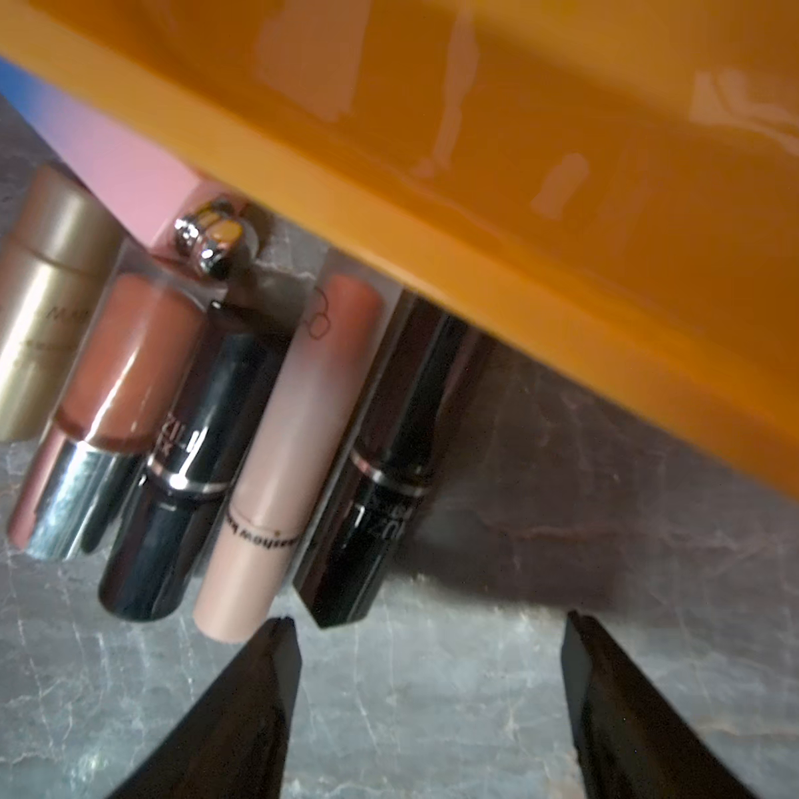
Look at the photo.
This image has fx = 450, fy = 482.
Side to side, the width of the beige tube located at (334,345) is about 0.02 m.
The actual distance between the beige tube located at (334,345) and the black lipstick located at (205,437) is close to 0.04 m.
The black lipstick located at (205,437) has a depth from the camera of 0.10 m.
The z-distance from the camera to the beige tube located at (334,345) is 0.10 m.
